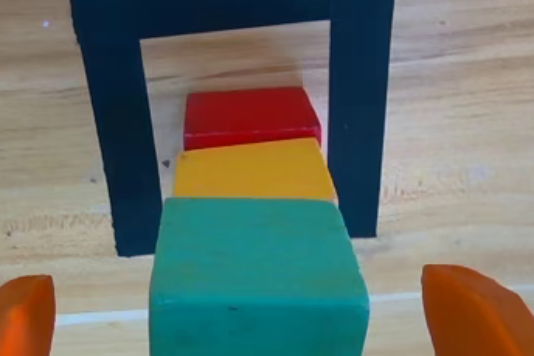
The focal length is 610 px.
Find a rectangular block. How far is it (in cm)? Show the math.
Pixel: (256, 294)
Opposite edges: (149, 322), (367, 322)
Span in pixels = 367 - 149 = 218 px
Actual span ~ 4.0 cm
Depth = focal length * actual span / span in pixels = 610 * 4.0 / 218 = 11.2 cm
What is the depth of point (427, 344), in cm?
26.7
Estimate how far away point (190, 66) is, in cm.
20.5
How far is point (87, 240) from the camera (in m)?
0.241
